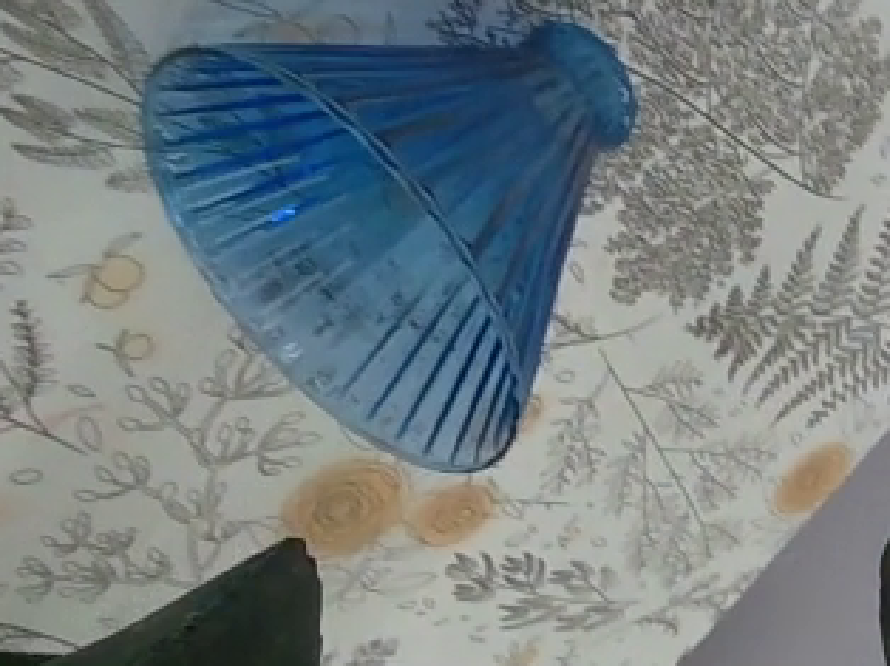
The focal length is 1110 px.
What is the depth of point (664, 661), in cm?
50.3
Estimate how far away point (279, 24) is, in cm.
21.9
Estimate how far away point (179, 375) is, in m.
0.261
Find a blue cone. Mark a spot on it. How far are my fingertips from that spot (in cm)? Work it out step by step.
Where the fingertips would meet: at (593, 565), depth ≈ 14.9 cm
Blue cone: at (372, 202), depth ≈ 24.6 cm
Forward = object depth - fingertip depth = 24.6 - 14.9 = 9.7 cm
Right of the fingertips ≈ -5.0 cm
Down from the fingertips ≈ -6.8 cm
Distance = √(forward² + right² + down²) = √(9.7² + (-5.0)² + (-6.8)²) = 12.9 cm
